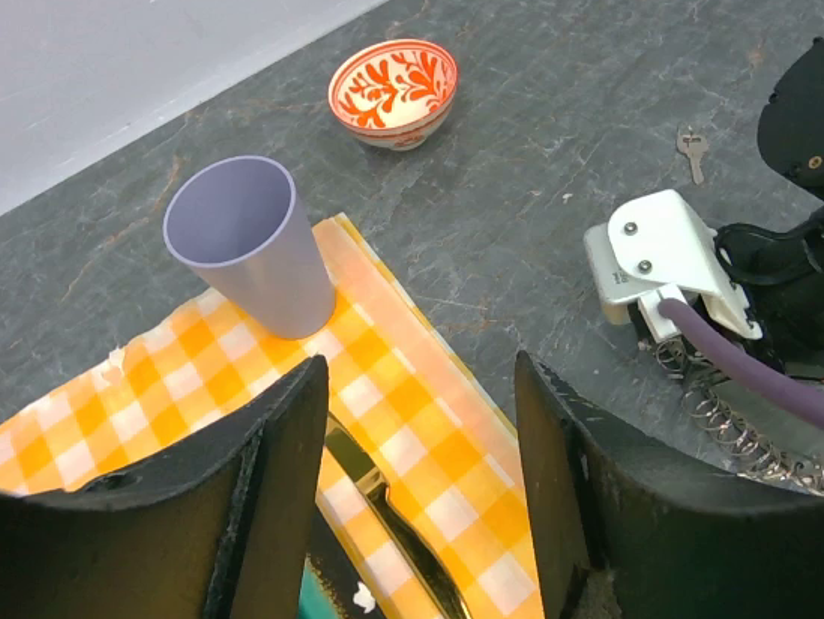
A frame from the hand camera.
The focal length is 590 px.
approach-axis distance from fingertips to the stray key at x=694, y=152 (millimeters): 317
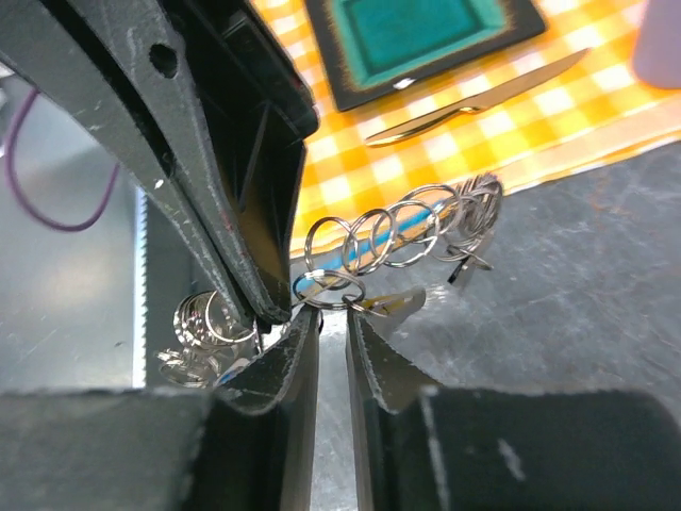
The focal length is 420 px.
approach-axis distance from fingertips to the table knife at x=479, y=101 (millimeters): 277
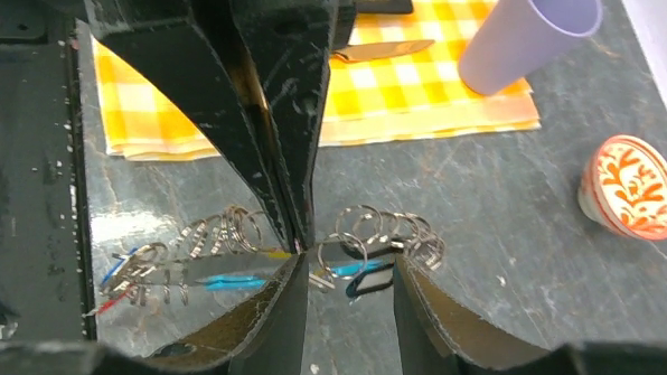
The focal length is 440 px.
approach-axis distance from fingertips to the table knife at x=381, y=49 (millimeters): 337
